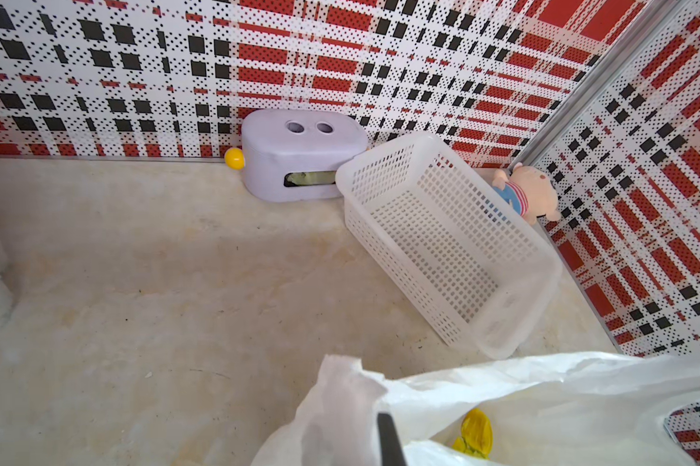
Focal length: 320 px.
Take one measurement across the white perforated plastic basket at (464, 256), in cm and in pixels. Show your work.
Actual size ≈ 35.9 cm
Edge pixels: (358, 155), (532, 328)
Size in the image = √((532 - 358)² + (328 - 155)²) = 245 px
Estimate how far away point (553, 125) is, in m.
0.780
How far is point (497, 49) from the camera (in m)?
0.583
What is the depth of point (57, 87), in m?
0.418
